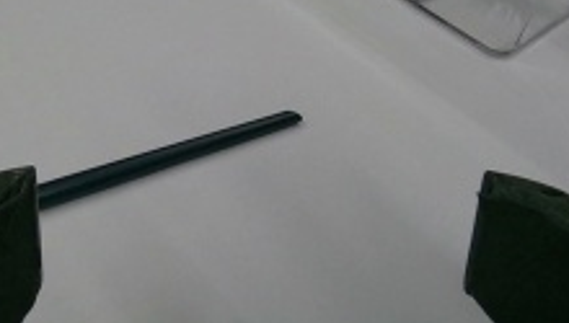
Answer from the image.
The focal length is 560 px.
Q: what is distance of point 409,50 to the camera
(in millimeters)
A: around 228 mm
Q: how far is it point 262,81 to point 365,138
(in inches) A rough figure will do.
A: around 2 in
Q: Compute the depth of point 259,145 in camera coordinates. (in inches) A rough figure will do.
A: around 8 in
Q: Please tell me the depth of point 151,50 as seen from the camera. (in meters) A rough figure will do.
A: around 0.22 m
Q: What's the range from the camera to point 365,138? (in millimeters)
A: around 199 mm
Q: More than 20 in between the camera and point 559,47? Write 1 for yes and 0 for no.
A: 0
